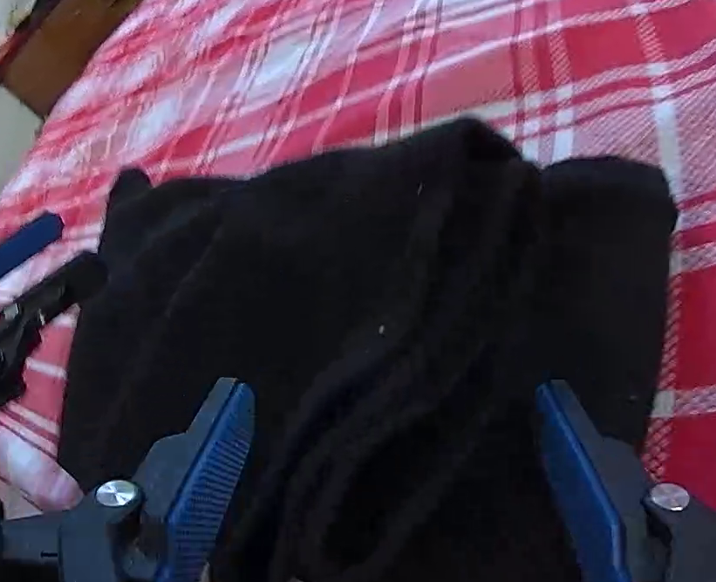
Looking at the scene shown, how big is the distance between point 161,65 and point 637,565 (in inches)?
25.25

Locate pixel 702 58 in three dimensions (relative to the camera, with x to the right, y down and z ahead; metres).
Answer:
(0.123, -0.081, 0.150)

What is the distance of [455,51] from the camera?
24.4cm

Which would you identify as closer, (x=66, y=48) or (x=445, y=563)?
(x=445, y=563)

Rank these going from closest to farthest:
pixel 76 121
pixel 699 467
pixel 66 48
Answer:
pixel 699 467 → pixel 76 121 → pixel 66 48

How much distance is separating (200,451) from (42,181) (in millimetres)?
641

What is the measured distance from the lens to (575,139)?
17.4cm

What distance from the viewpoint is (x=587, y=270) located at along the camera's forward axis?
0.128 m

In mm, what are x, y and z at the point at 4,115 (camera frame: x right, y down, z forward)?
(-1618, -748, 1957)

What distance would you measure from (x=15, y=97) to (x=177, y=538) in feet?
8.633

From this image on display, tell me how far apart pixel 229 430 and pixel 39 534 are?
45 mm

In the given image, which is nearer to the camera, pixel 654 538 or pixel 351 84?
pixel 654 538

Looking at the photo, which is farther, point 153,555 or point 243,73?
point 243,73

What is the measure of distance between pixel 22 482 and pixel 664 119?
43.7 centimetres

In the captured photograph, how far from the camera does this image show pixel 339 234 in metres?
0.154

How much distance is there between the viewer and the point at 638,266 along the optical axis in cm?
12.3

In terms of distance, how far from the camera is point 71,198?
1.638 feet

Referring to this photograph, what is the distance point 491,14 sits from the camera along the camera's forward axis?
0.809 feet

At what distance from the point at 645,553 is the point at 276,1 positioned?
20.18 inches

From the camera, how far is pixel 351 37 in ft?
1.065

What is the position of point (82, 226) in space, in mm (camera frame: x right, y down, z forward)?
(-246, -53, 431)

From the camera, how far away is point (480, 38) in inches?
9.39

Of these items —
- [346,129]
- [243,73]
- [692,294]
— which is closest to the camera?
[692,294]
